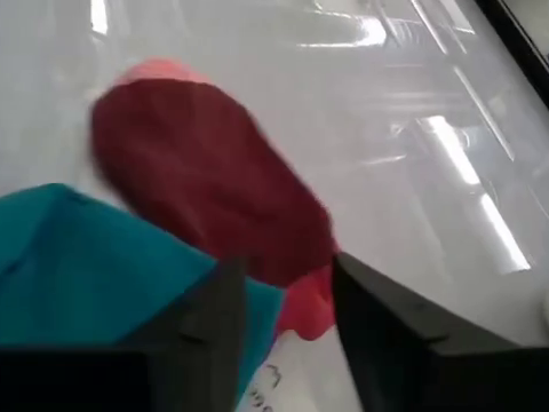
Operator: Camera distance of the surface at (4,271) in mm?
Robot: 122 millimeters
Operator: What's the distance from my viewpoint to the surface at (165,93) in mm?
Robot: 186 millimeters
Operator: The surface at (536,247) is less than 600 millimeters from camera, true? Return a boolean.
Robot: true
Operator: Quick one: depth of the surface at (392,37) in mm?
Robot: 320 millimeters
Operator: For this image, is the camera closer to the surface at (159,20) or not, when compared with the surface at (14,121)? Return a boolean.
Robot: false
